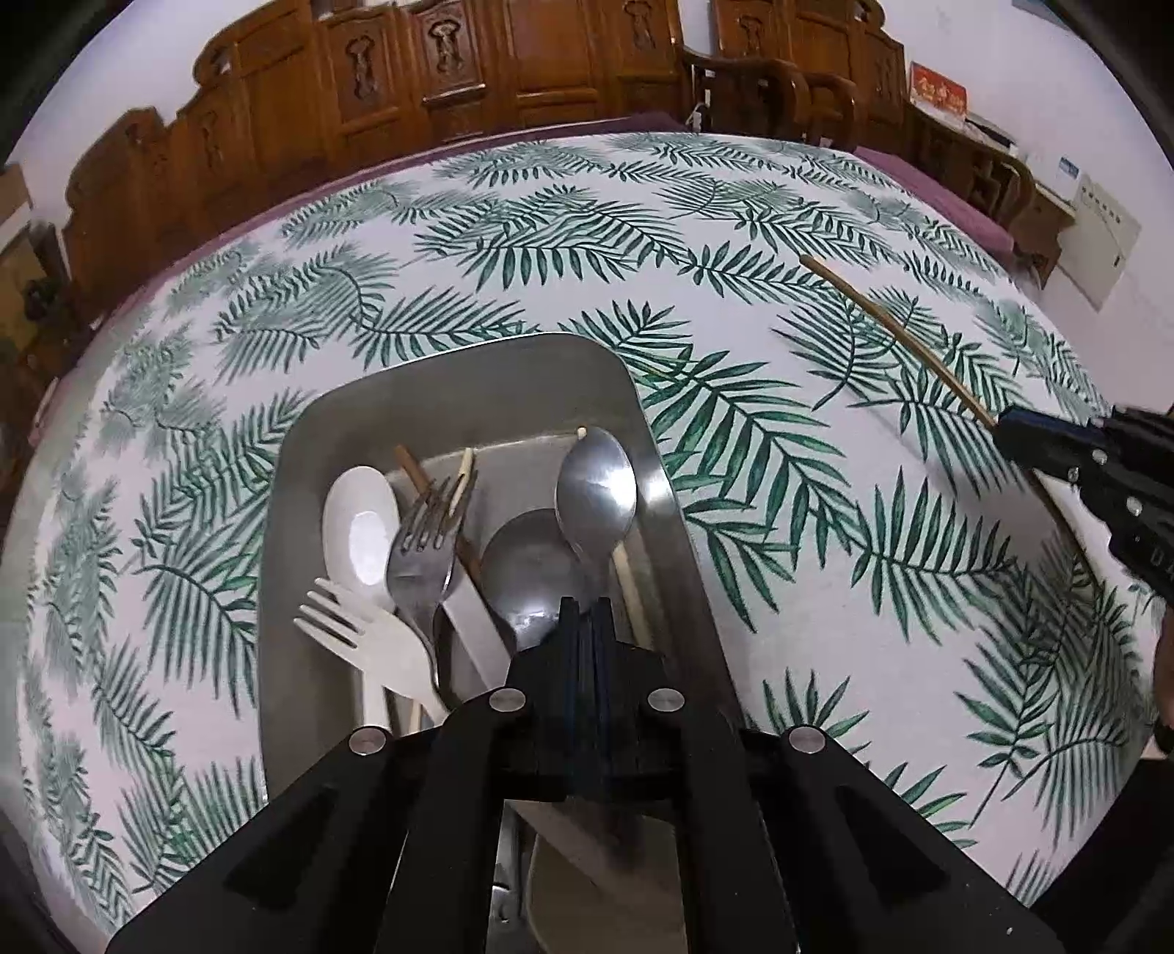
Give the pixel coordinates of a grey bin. <470, 382>
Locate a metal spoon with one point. <596, 494>
